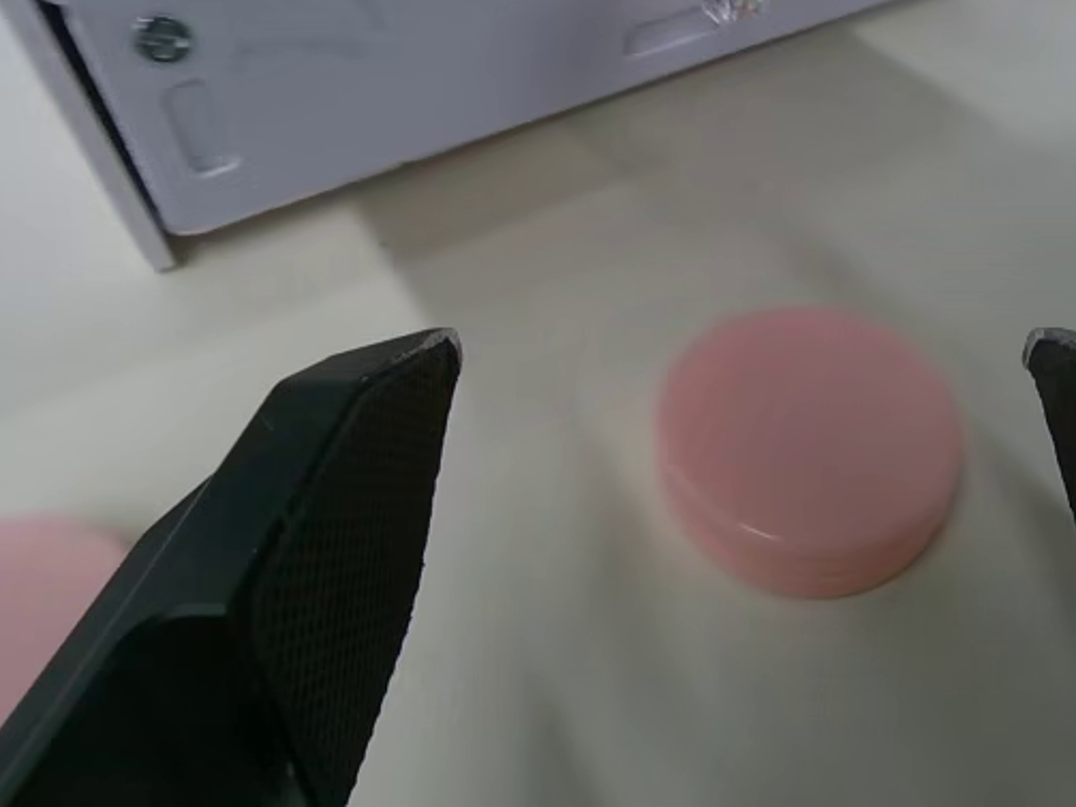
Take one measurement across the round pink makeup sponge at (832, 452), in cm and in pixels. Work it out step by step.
True span ≈ 5.3 cm
Edge pixels: (659, 452), (961, 452)
Span in pixels = 961 - 659 = 302 px
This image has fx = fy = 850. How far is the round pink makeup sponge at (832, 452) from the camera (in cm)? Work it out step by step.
Distance = focal length · true span / span in pixels = 850 · 5.3 / 302 = 14.9 cm
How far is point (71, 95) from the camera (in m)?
0.162
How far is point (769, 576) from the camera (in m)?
0.140
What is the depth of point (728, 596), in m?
0.142
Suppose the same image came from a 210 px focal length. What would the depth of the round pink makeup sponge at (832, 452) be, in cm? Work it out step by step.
Distance = focal length · true span / span in pixels = 210 · 5.3 / 302 = 3.7 cm
